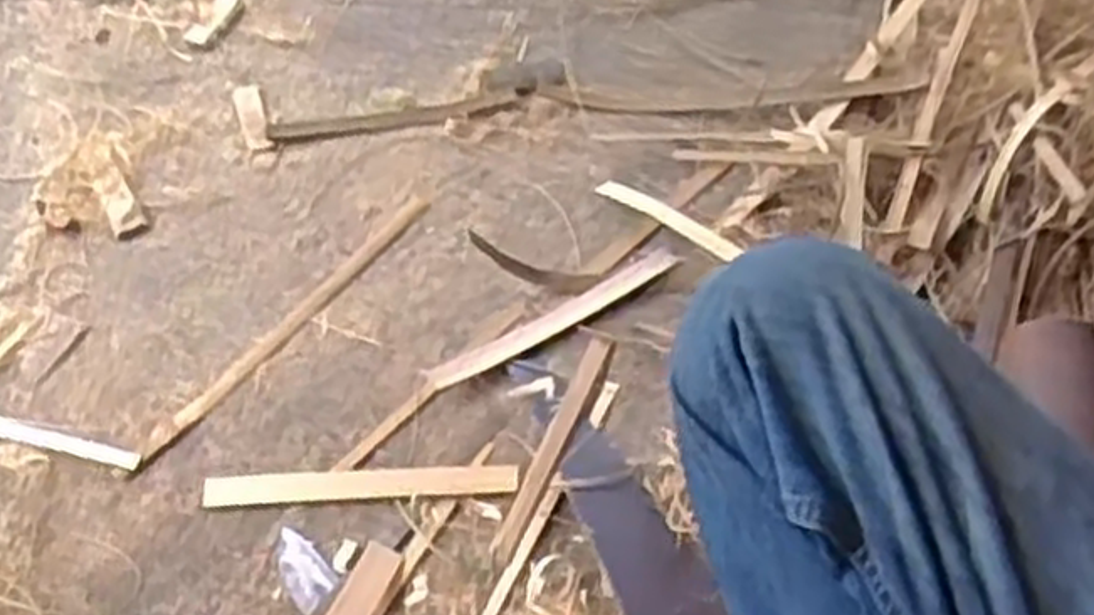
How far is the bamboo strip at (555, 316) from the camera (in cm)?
97.9
